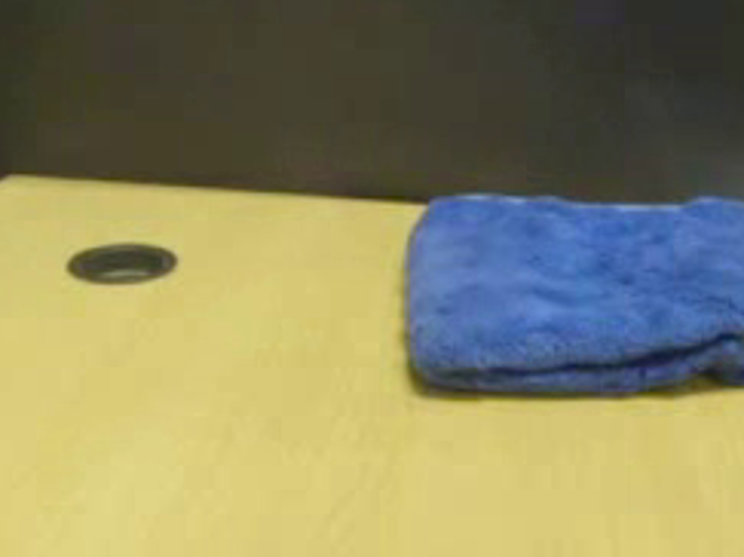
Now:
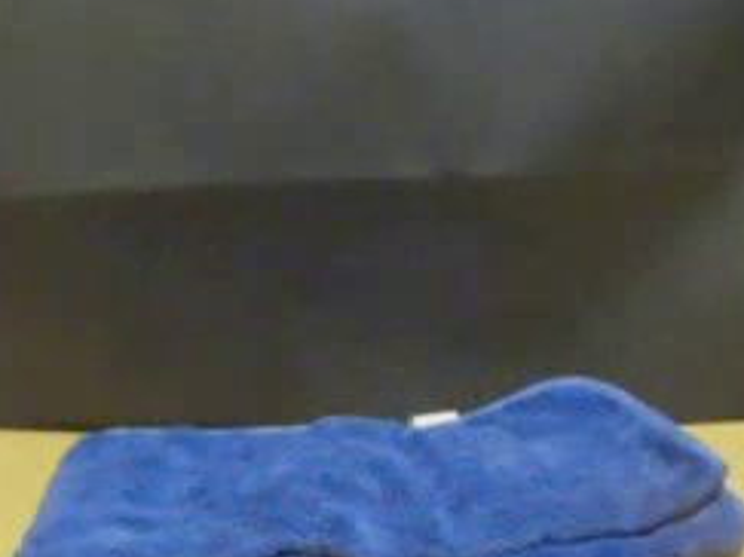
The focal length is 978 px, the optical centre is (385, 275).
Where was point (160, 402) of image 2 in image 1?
[502, 172]
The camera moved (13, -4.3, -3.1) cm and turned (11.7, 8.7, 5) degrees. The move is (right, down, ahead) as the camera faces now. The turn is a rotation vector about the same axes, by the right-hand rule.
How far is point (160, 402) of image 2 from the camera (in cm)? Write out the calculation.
Match in image 1: (502, 172)
Lens distortion: too large to triangulate
Estimated depth: about 66.3 cm
